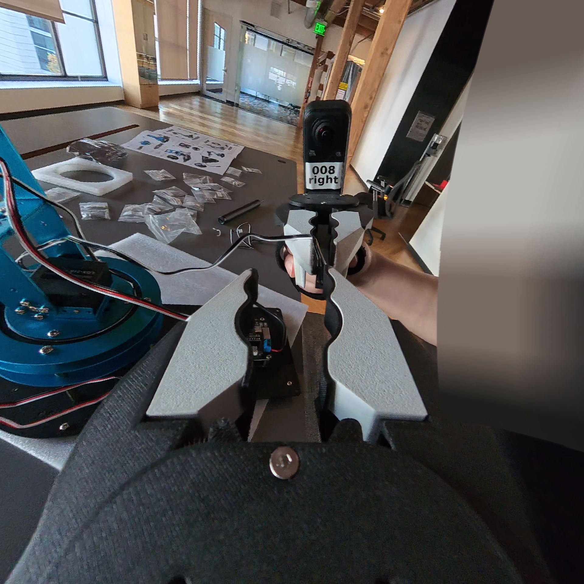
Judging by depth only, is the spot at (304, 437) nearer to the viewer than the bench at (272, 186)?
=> Yes
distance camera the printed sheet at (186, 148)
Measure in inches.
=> Approximately 32.6 inches
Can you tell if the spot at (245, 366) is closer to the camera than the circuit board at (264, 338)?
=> Yes
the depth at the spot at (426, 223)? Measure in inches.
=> Approximately 128.4 inches
